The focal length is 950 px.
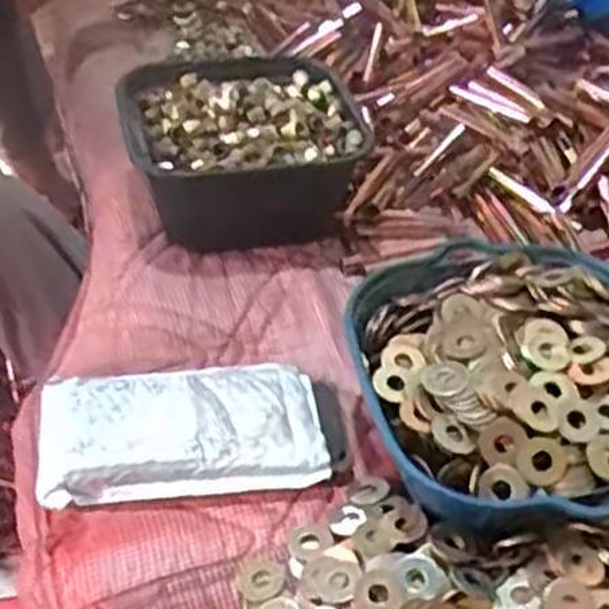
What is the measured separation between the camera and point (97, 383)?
1.855 ft

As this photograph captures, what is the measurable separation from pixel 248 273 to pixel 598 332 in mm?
244

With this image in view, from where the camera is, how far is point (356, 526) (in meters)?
0.521

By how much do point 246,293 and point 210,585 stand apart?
0.714 feet

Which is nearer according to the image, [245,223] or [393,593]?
[393,593]

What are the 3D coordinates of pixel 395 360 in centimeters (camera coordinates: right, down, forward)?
(5.1, 3.2, 53.6)

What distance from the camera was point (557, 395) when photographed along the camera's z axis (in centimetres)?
51.1

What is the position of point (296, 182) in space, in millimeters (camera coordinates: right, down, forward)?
(-6, -85, 662)

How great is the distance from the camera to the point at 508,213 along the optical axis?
0.742 m

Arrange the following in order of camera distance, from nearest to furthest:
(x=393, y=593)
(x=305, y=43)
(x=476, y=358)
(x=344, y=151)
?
1. (x=393, y=593)
2. (x=476, y=358)
3. (x=344, y=151)
4. (x=305, y=43)

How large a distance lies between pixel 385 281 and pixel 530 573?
0.642ft

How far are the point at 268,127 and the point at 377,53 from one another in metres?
0.231

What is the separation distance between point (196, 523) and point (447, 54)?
0.505m

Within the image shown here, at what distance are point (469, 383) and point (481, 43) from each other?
0.426m

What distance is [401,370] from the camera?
0.529 meters

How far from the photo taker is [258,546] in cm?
51.4

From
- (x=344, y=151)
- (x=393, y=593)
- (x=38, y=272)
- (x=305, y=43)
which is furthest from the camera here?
(x=305, y=43)

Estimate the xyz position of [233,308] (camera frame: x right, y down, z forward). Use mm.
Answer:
(-48, 3, 638)

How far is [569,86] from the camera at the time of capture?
0.763 m

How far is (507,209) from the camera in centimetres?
74.3

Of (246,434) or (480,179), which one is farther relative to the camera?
(480,179)

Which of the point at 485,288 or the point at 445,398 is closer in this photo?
the point at 445,398

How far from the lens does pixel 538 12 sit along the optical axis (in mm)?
831
